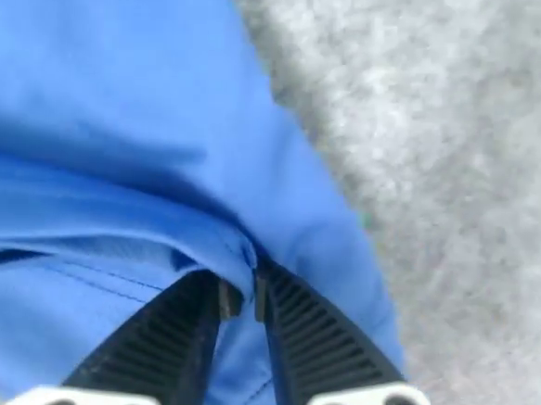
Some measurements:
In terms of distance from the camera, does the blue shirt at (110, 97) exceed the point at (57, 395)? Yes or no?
Yes.
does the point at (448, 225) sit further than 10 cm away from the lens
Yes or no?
Yes.
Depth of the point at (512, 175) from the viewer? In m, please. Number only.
0.142
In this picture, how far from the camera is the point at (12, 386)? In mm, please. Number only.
136
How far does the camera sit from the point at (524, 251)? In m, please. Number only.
0.154
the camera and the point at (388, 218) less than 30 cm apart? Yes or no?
Yes.
